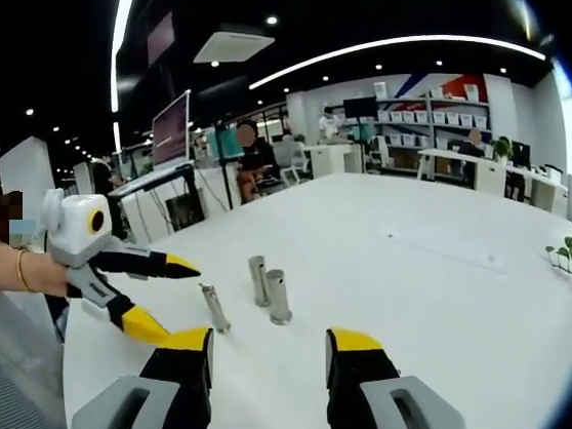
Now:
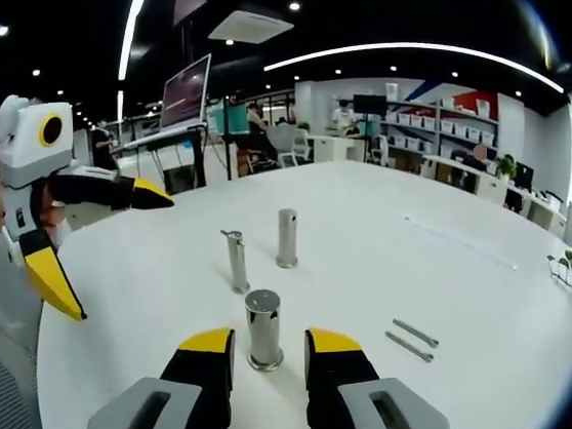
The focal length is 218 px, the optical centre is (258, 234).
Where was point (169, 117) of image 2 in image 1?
[160, 155]
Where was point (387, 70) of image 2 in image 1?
[373, 69]
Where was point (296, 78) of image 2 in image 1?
[286, 90]
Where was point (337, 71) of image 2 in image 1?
[325, 78]
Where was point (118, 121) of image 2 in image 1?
[117, 152]
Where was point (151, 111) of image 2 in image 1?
[148, 138]
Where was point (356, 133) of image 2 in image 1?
[351, 139]
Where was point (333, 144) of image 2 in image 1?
[329, 152]
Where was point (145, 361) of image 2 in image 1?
hidden
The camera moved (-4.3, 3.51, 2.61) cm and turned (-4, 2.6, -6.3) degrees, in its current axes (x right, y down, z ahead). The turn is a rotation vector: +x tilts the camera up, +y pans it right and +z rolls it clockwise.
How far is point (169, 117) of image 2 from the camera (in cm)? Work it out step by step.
Same point in image 1: (160, 155)
Lens distortion: too large to triangulate
Depth by eye ≈ 69.2 cm
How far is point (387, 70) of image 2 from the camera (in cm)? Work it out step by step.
Same point in image 1: (373, 69)
Lens distortion: too large to triangulate
Depth by eye ≈ 340.0 cm
